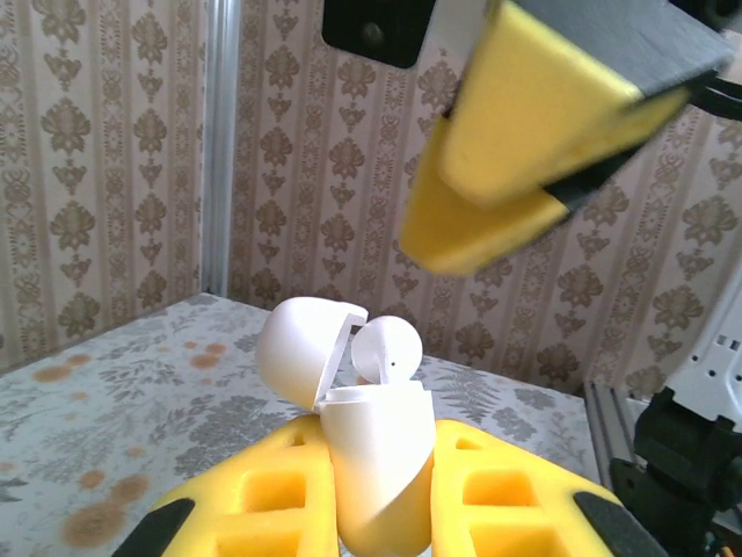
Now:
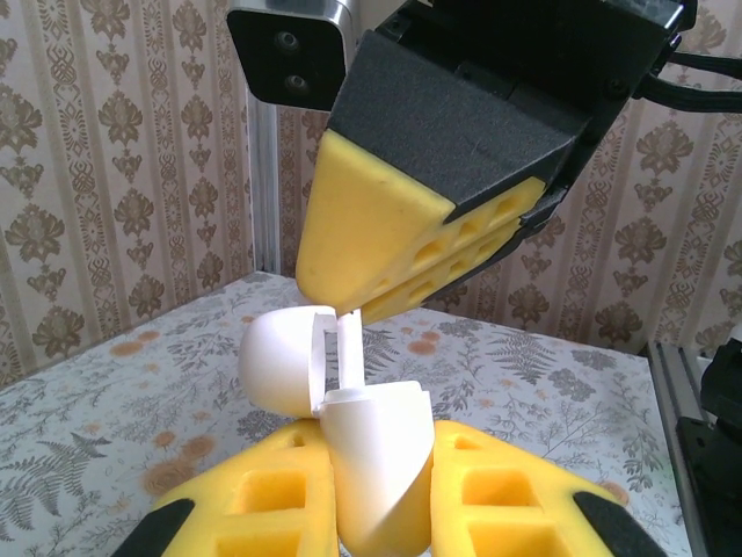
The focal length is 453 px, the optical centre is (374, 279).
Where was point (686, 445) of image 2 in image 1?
[618, 486]
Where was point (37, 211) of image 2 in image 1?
out of view
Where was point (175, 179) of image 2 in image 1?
[121, 193]
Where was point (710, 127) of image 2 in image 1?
[644, 187]
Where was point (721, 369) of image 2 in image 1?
[655, 414]
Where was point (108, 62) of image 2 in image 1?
[57, 66]
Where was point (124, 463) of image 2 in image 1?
[41, 509]
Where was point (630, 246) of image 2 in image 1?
[570, 291]
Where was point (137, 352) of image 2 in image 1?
[64, 378]
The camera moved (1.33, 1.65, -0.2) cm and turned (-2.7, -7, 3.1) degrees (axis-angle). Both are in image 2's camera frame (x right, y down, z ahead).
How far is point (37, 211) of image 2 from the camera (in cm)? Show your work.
In image 1: out of view, so can't triangulate
Estimated depth ≈ 55.5 cm
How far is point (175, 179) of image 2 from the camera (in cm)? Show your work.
In image 1: (121, 193)
Lens distortion: small
Without the rotation = (121, 193) rotated by (2.7, 7, -3.1) degrees = (183, 188)
Disparity in y = 188 - 179 = 9 px, too small to triangulate
Estimated depth ≈ 73.5 cm
